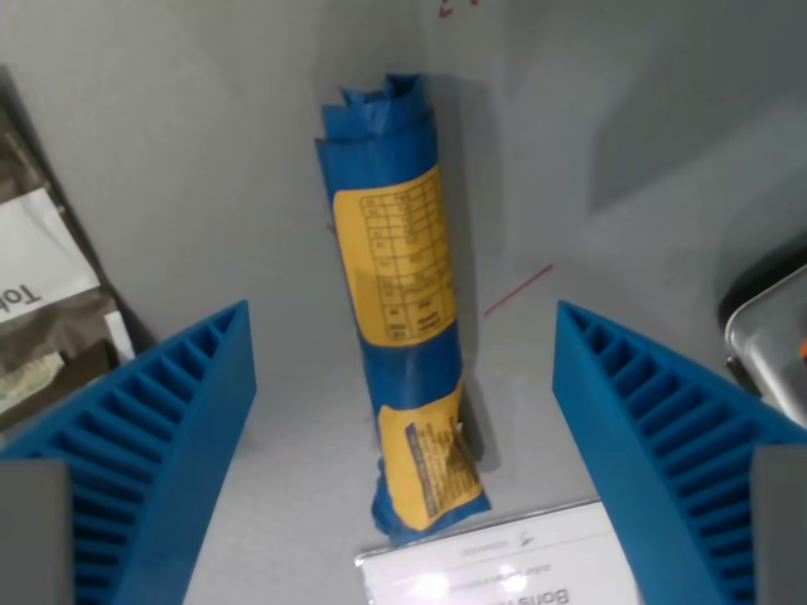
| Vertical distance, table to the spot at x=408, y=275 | 3.4 centimetres |
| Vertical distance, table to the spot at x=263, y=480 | 0.0 centimetres |
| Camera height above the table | 24.1 centimetres |
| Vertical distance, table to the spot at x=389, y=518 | 2.6 centimetres |
